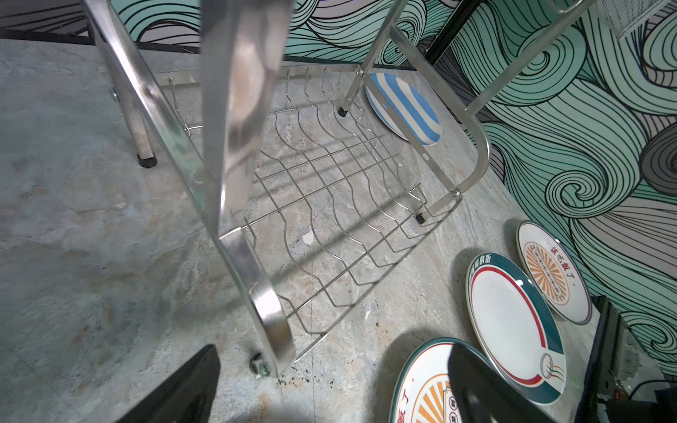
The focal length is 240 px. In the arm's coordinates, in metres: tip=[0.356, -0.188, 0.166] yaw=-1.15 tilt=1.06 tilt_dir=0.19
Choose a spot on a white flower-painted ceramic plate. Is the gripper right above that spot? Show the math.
White flower-painted ceramic plate: pixel (511, 316)
Going straight down, the gripper lands at: (265, 365)
Error right in the picture: about 0.396 m
Error up in the picture: about 0.066 m
Picture right, in the arm's axes = (cos(yaw), sin(yaw)) = (cos(-1.15), sin(-1.15)) = (0.408, -0.913)
Picture up, in the arm's axes = (-sin(yaw), cos(yaw)) = (0.913, 0.408)
Move = error right * picture right + error up * picture up = 0.396 * (0.408, -0.913) + 0.066 * (0.913, 0.408) = (0.222, -0.335) m
New position = tip + move = (0.356, -0.188) + (0.222, -0.335) = (0.578, -0.523) m
Distance to move = sqrt(0.222^2 + (-0.335)^2) = 0.402 m
Lined up (within 0.02 m)? 0.402 >= 0.02, so no
